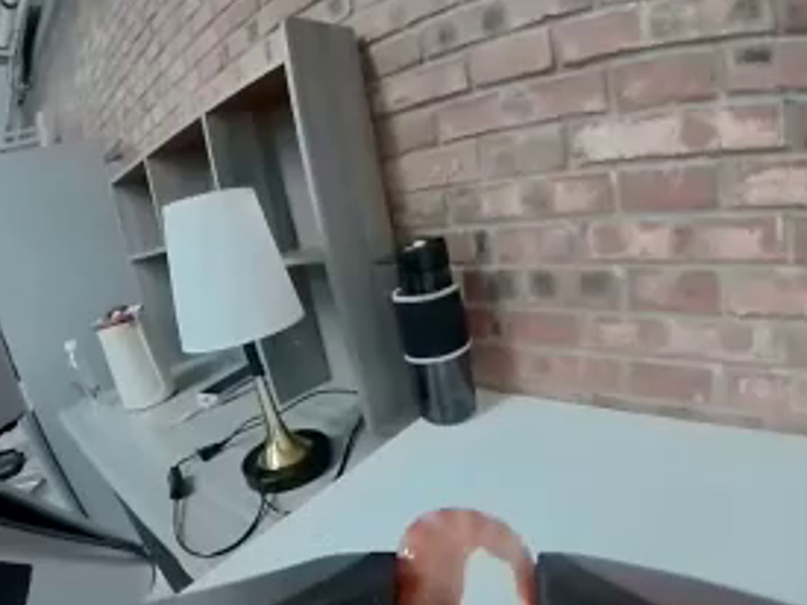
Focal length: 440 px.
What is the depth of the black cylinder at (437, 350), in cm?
58.5
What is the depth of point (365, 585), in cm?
9.4
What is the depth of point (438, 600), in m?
0.11
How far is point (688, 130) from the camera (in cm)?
40.5
